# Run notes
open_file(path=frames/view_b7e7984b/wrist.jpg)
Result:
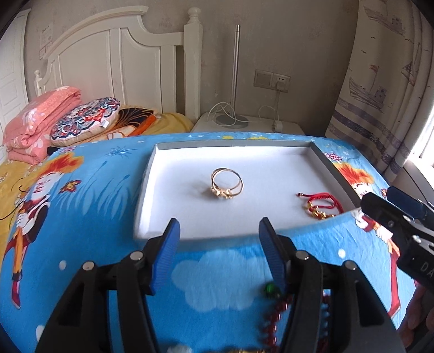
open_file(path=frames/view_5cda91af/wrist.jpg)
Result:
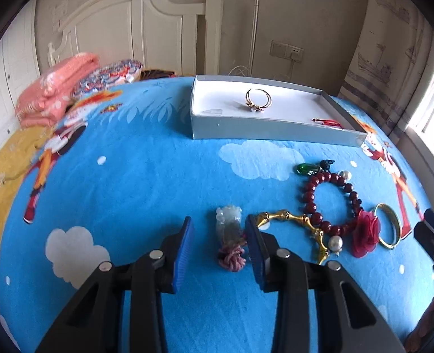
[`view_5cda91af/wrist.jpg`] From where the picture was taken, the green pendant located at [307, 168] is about 0.175 m away.
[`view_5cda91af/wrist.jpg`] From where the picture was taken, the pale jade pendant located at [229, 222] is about 0.125 m away.
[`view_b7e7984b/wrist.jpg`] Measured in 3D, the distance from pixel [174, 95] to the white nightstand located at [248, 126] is 0.401 m.
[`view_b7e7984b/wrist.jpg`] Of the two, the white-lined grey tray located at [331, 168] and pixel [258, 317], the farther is the white-lined grey tray located at [331, 168].
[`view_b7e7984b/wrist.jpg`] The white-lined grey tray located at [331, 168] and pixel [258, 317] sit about 0.251 m from each other.
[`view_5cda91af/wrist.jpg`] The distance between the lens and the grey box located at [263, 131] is 0.201 m.
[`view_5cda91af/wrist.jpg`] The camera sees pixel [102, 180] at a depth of 0.157 m.
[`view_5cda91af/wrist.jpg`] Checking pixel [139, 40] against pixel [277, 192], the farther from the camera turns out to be pixel [139, 40].
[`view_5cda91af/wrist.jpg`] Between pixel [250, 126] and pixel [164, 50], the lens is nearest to pixel [250, 126].
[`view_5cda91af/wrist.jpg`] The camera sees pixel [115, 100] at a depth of 0.274 m.
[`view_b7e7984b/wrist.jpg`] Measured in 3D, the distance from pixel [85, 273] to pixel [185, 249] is 0.110 m.
